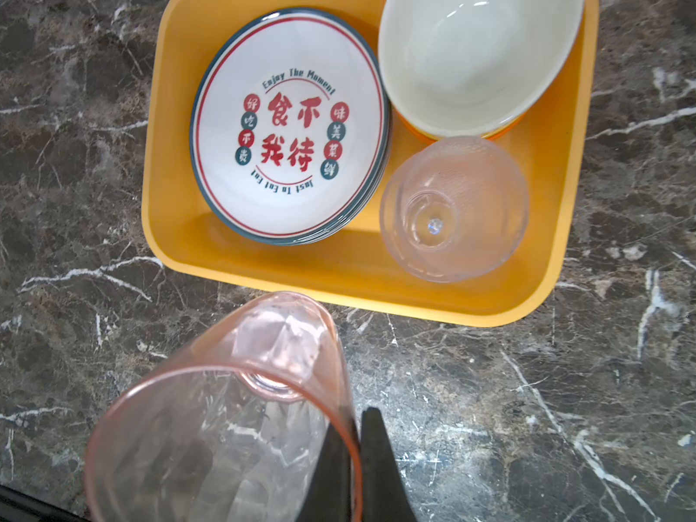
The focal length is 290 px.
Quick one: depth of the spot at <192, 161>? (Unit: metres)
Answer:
~0.294 metres
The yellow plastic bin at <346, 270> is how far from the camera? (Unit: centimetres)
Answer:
~29.2 centimetres
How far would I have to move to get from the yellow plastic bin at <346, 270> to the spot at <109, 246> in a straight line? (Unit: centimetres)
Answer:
~32.1 centimetres
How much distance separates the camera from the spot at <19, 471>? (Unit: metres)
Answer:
~0.437 metres
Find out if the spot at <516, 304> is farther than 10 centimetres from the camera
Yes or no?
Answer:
Yes
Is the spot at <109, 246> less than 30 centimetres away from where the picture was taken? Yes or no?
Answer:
No
